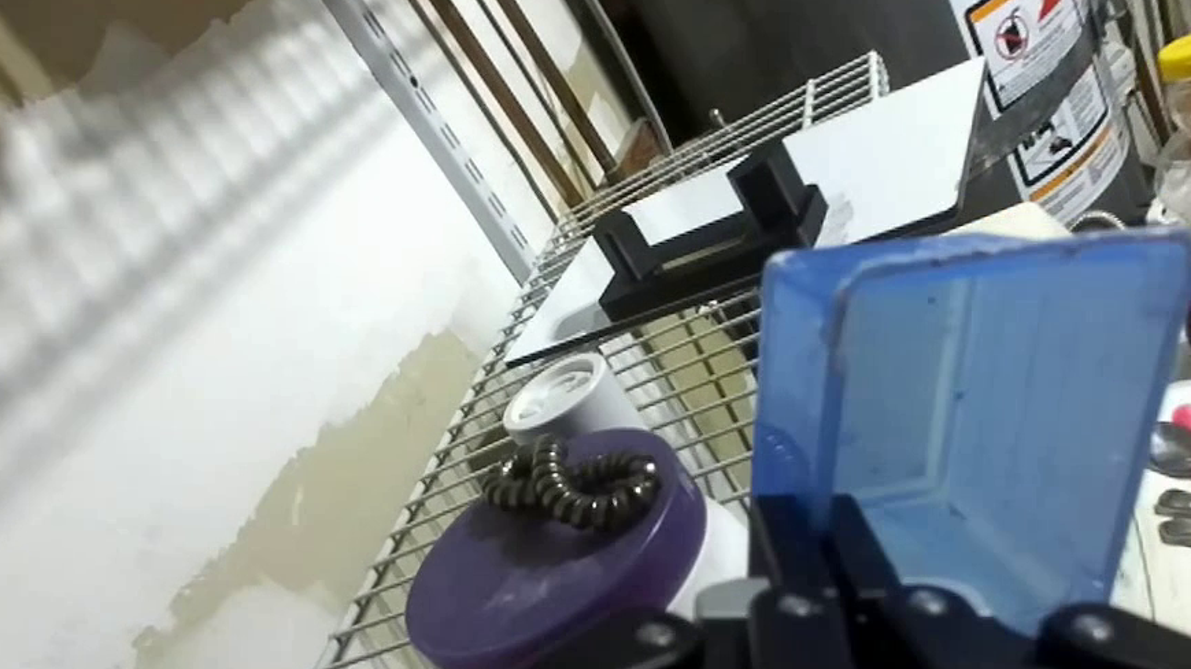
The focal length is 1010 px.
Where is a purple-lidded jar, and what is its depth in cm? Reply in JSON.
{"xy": [526, 577], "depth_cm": 26.6}
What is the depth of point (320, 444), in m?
0.576
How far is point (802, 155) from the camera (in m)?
0.642
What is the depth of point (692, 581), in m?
0.258
